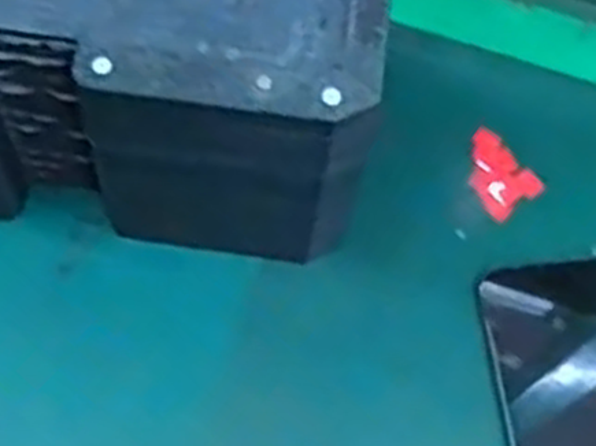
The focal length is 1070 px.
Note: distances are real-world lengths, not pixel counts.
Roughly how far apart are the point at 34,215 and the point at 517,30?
0.260 m

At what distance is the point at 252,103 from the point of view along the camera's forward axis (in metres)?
0.357

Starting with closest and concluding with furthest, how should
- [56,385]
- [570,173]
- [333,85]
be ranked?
[333,85] < [56,385] < [570,173]

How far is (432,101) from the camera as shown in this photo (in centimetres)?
52.2

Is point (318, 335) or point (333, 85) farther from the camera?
point (318, 335)

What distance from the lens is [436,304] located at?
1.565ft

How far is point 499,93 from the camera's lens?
532mm

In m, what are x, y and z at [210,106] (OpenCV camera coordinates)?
(-0.029, -0.039, 0.357)

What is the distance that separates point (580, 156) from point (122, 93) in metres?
0.253

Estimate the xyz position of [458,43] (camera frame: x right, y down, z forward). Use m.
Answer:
(0.081, -0.092, 0.540)

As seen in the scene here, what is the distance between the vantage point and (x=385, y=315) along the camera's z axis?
0.474 metres

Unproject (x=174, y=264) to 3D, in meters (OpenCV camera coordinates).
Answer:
(-0.055, 0.018, 0.478)

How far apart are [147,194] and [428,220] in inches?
5.18

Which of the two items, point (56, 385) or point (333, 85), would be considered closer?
point (333, 85)

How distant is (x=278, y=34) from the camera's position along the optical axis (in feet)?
1.235

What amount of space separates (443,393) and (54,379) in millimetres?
166

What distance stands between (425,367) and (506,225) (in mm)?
81

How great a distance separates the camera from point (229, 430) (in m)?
0.462

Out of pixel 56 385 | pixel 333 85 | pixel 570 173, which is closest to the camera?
pixel 333 85

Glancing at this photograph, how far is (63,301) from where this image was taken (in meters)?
0.473

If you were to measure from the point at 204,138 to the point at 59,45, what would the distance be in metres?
0.061

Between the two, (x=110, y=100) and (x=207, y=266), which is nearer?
(x=110, y=100)

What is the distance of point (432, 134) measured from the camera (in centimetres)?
51.3
